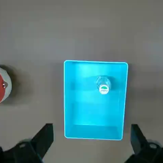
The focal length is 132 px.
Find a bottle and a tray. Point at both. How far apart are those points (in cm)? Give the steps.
Bottle: at (103, 85), depth ≈ 43.1 cm
Tray: at (79, 111), depth ≈ 63.2 cm
Gap across the image ≈ 17.0 cm
Depth gap = 63.2 − 43.1 = 20.1 cm
Distance = √(gap across the image² + depth gap²) = √(17.0² + 20.1²) = 26.3 cm
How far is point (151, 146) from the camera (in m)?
0.095
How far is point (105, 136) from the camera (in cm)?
57.7
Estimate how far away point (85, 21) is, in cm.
56.3
